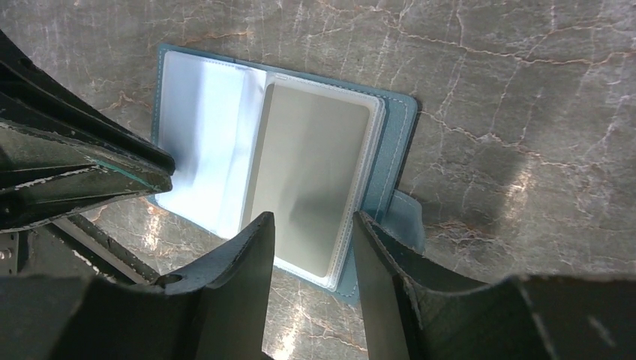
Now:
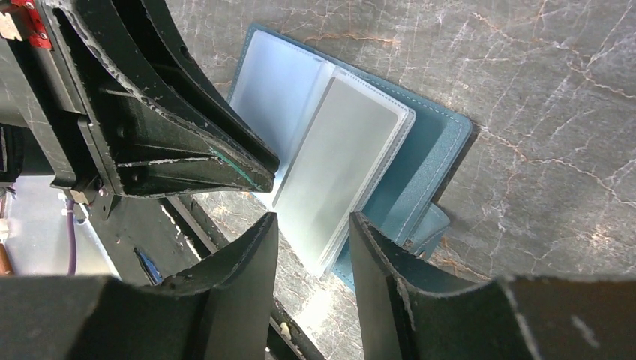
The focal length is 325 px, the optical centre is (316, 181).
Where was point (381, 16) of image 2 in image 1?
[231, 12]
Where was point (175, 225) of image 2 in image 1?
[92, 266]
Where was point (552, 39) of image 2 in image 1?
[368, 4]
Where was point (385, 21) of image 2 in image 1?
[235, 16]
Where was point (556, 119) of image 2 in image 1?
[389, 72]
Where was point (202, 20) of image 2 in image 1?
[69, 49]
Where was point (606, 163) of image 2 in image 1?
[433, 99]
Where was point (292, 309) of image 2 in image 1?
hidden
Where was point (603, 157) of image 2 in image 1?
[429, 96]
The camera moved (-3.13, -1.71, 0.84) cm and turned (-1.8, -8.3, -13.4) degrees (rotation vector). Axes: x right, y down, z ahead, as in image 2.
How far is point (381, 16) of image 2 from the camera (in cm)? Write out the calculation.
Same point in image 1: (231, 12)
Lens distortion: small
Without the rotation = (231, 12) rotated by (1.8, 8.3, 13.4) degrees = (320, -8)
Disparity in x = 320 - 381 = -61 px
Pixels from centre = 320 - 316 = 4 px
Depth = (focal length * move right - pixels from centre * move ahead) / disparity = (325 * (-3.13) - 4 * 0.84) / (-61) = (-1017.25 - 3.36) / (-61) = -1020.61 / (-61) = 16.7 cm
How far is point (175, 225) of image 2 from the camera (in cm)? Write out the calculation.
Same point in image 1: (92, 266)
Lens distortion: small
Without the rotation = (92, 266) rotated by (1.8, 8.3, 13.4) degrees = (145, 205)
Disparity in x = 145 - 175 = -30 px
Pixels from centre = 145 - 316 = -171 px
Depth = (focal length * move right - pixels from centre * move ahead) / disparity = (325 * (-3.13) - (-171) * 0.84) / (-30) = (-1017.25 - (-143.64)) / (-30) = -873.61 / (-30) = 29.1 cm
